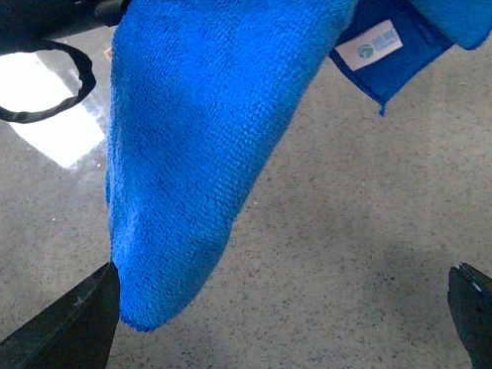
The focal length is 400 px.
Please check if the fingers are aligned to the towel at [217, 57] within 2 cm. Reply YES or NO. NO
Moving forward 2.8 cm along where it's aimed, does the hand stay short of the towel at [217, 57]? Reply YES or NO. YES
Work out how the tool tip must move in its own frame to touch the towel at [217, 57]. left 1.8 cm, then up 3.9 cm, then forward 6.8 cm
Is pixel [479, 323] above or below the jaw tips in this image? below
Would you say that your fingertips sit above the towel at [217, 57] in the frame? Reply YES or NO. NO
